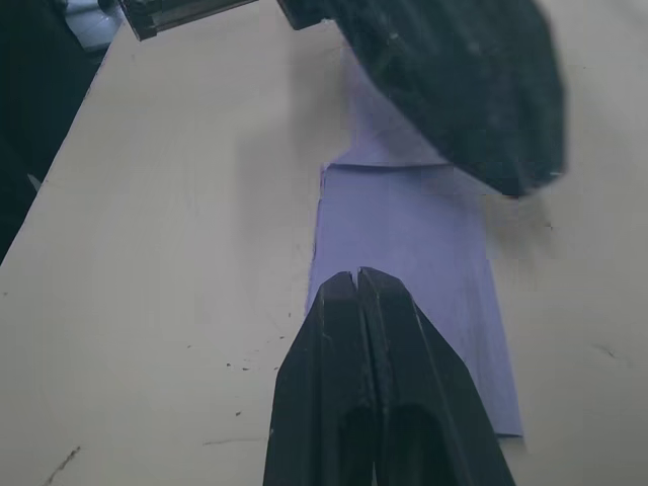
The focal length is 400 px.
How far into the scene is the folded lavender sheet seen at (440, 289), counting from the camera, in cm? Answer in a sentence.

The folded lavender sheet seen at (440, 289) has a depth from the camera of 10.1 centimeters.

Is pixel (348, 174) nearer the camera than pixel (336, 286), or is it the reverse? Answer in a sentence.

The nearer to the camera, of pixel (348, 174) and pixel (336, 286), is pixel (336, 286).

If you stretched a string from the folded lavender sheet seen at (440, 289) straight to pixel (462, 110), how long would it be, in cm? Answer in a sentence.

The folded lavender sheet seen at (440, 289) and pixel (462, 110) are 4.3 centimeters apart.

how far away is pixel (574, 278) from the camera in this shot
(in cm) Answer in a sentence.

Relative to the camera, pixel (574, 278) sits at a depth of 9.7 centimeters.

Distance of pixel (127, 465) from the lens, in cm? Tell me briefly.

Pixel (127, 465) appears at a camera distance of 9.2 centimeters.

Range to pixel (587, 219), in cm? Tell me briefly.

The image puts pixel (587, 219) at a depth of 10.5 centimeters.

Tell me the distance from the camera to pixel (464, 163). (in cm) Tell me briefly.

The distance from the camera to pixel (464, 163) is 9.2 centimeters.

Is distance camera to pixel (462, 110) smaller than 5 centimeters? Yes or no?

No.

